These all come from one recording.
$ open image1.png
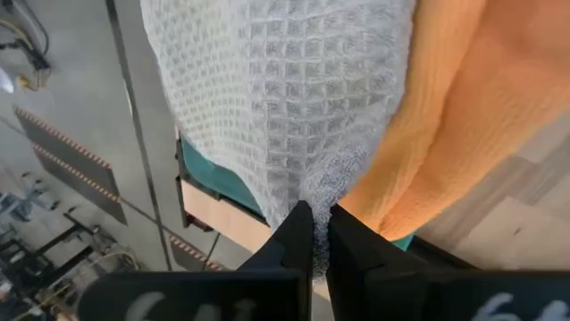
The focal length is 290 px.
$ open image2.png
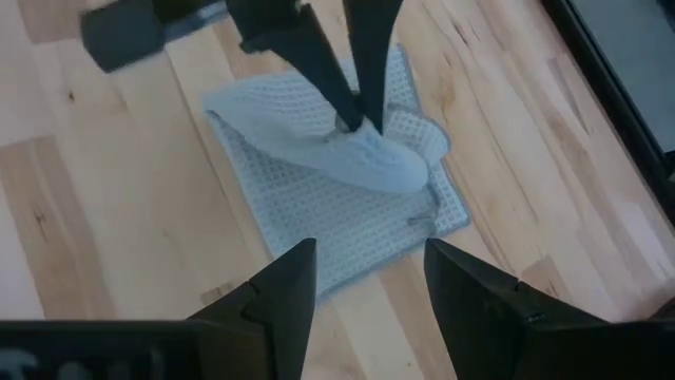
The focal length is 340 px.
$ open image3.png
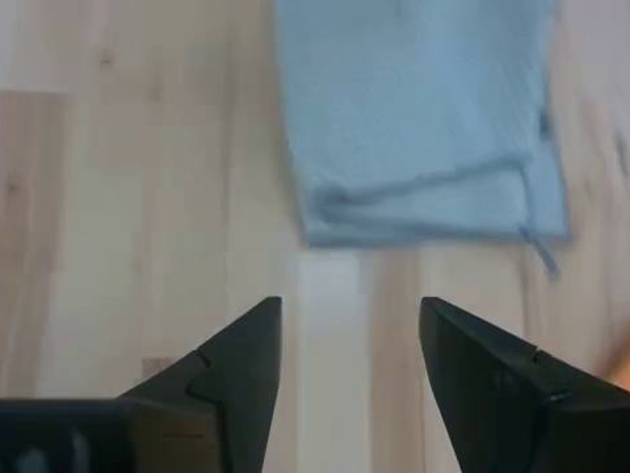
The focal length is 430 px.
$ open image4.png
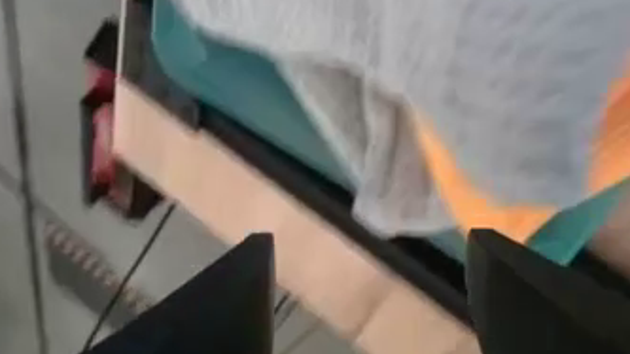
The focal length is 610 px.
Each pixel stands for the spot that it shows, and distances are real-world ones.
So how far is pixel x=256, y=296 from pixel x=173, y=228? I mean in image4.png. They're about 227 centimeters apart.
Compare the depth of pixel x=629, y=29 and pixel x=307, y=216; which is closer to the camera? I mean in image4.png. Pixel x=629, y=29 is in front.
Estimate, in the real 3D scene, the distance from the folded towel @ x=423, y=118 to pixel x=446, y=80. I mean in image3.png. Estimated: 4 centimeters.
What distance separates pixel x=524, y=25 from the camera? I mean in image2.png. 41 centimeters, roughly.
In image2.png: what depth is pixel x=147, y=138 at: Close to 27 centimeters.
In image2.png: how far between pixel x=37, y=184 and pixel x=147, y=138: About 8 centimeters apart.
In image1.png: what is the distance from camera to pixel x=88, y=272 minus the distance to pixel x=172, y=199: The gap is 138 centimeters.
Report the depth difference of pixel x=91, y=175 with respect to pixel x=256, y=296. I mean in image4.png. Just about 136 centimeters.
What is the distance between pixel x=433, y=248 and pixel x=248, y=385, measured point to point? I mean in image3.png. Somewhere around 23 centimeters.
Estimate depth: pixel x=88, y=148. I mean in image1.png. Around 270 centimeters.
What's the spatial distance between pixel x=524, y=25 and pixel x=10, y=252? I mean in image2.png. The distance is about 54 centimeters.
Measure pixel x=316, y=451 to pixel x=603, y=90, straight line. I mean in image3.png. Roughly 35 centimeters in a straight line.
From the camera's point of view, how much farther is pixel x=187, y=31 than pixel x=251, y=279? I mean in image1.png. Roughly 12 centimeters.
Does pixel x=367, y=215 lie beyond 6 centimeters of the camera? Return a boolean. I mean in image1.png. true
